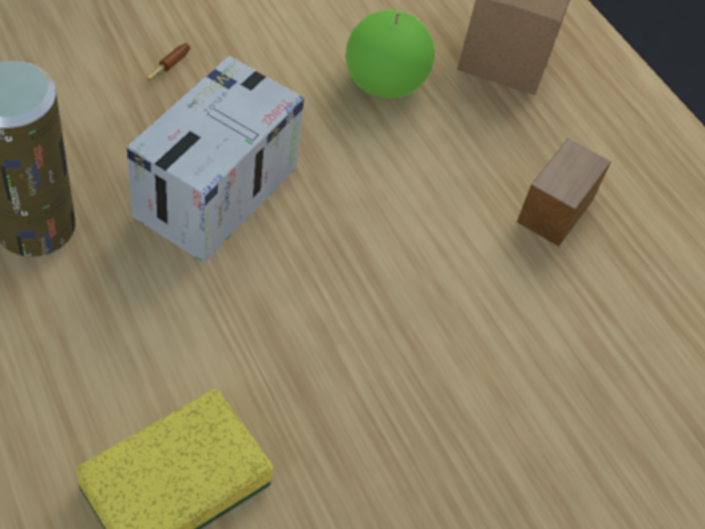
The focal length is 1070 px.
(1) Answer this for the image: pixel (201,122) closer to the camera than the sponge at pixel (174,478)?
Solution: No
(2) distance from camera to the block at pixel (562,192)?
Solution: 0.723 meters
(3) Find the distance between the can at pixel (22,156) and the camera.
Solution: 0.610 meters
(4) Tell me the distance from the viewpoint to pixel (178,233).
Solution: 0.700 meters
